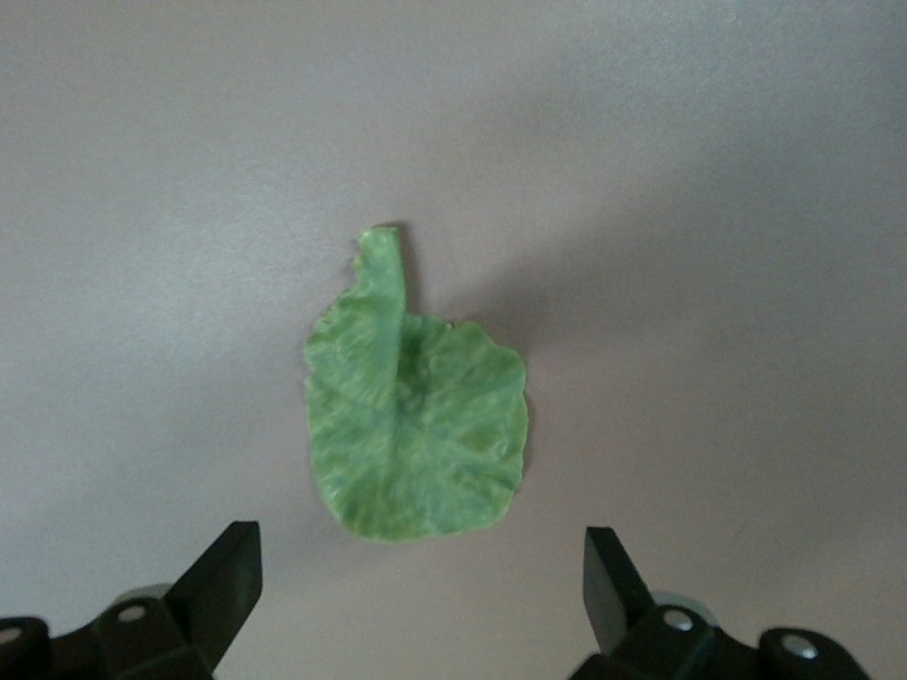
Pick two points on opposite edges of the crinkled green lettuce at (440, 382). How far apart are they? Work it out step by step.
Physical span ≈ 9.8 cm
Opposite edges: (306, 386), (524, 380)
Apparent span = sqrt((524 - 306)^2 + (386 - 380)^2) = 218 px
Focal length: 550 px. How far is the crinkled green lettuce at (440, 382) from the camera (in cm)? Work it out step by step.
Depth = focal length * physical span / apparent span = 550 * 9.8 / 218 = 24.7 cm
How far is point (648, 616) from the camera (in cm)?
10.7
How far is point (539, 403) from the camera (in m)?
0.26
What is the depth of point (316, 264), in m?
0.24
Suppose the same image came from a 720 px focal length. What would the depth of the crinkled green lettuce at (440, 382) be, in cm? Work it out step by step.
Depth = focal length * physical span / apparent span = 720 * 9.8 / 218 = 32.4 cm
